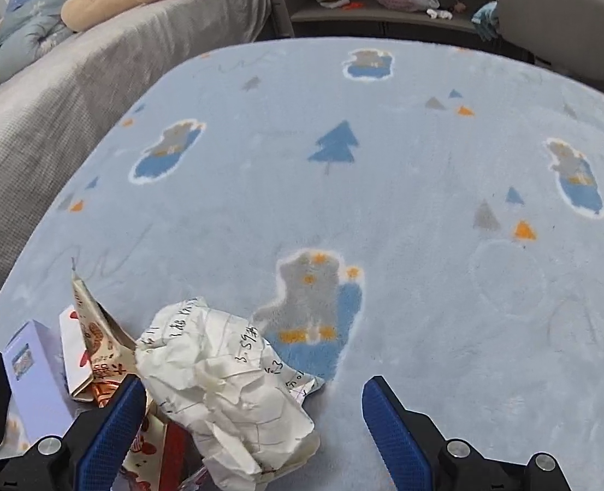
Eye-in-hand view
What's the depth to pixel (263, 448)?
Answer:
~8.3 cm
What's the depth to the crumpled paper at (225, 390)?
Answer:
~8.4 cm
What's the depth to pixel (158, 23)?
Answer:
~66.2 cm
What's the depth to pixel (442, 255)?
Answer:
~17.4 cm
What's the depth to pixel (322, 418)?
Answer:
~13.3 cm
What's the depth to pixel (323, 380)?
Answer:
~14.3 cm
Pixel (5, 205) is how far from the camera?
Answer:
~38.8 cm
